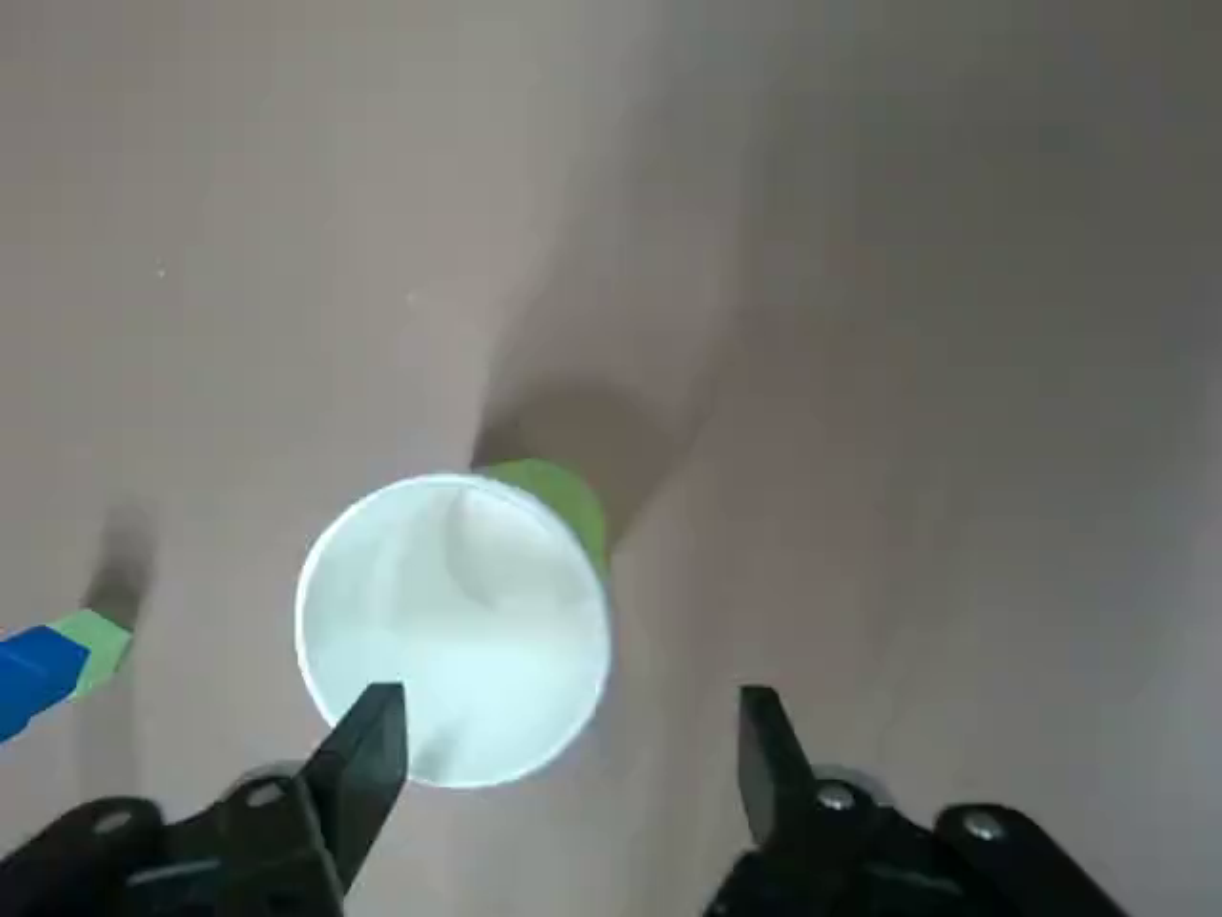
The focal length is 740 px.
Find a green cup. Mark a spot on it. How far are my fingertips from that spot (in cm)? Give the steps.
Where the fingertips would meet: at (575, 709), depth ≈ 15.6 cm
Green cup: at (457, 631), depth ≈ 23.0 cm
Forward = object depth - fingertip depth = 23.0 - 15.6 = 7.4 cm
Right of the fingertips ≈ -4.1 cm
Down from the fingertips ≈ 0.0 cm
Straight-line distance = sqrt(forward^2 + right^2 + down^2) = sqrt(7.4^2 + (-4.1)^2 + 0.0^2) = 8.5 cm
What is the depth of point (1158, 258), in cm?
22.2
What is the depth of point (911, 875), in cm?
9.4
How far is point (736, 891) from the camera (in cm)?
7.6
